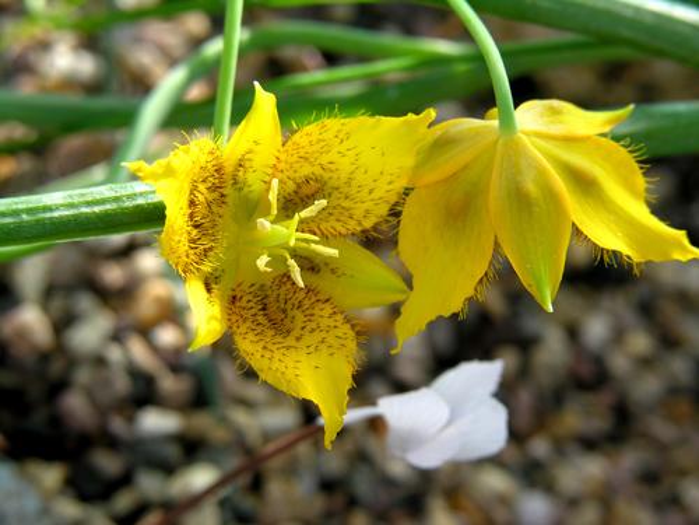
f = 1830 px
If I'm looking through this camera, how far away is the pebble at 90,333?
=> 28.6 centimetres
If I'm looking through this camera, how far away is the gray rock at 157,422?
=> 28.1 centimetres
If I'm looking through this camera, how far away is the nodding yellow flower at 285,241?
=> 18.4 centimetres
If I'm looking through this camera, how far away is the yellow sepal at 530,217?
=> 18.0 centimetres
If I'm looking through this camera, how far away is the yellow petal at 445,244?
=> 18.4 centimetres
